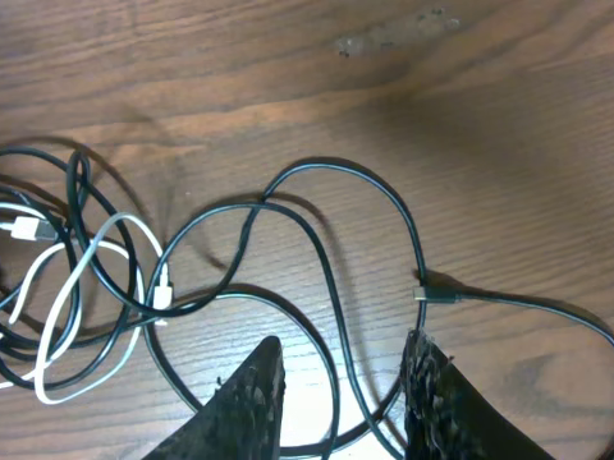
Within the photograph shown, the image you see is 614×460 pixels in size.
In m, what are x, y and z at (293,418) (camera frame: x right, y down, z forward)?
(-0.008, 0.122, 0.269)

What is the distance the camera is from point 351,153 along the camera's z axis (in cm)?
26.7

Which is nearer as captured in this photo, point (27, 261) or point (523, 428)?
point (523, 428)

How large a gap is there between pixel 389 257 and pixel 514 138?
0.365ft

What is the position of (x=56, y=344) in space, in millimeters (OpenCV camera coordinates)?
(-159, 73, 276)

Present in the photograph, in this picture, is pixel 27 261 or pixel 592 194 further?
pixel 27 261

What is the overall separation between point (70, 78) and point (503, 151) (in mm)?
288

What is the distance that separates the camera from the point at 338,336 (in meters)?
0.267

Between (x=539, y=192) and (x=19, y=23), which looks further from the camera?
(x=19, y=23)

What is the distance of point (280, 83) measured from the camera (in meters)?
0.272

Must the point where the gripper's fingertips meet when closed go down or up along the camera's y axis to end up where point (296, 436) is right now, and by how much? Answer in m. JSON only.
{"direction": "down", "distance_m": 0.099}

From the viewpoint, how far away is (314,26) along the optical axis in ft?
0.885

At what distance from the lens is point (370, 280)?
0.265m

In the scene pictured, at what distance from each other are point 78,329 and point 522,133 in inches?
12.33

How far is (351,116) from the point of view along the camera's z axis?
26.7 centimetres

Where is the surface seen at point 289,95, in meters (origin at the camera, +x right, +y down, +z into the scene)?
(-0.011, -0.088, 0.271)

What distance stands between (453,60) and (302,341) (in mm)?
207

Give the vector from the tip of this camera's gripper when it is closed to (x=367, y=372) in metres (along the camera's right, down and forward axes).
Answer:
(0.033, 0.057, 0.170)

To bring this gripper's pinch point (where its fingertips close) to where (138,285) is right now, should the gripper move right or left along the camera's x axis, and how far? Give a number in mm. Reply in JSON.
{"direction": "left", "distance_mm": 115}

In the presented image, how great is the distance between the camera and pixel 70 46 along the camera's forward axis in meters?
0.285

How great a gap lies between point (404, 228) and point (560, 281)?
0.347ft

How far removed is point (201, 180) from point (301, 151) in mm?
68

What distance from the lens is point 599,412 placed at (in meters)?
0.251

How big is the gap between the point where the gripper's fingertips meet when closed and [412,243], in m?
0.181

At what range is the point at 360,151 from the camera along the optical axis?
26.7 cm
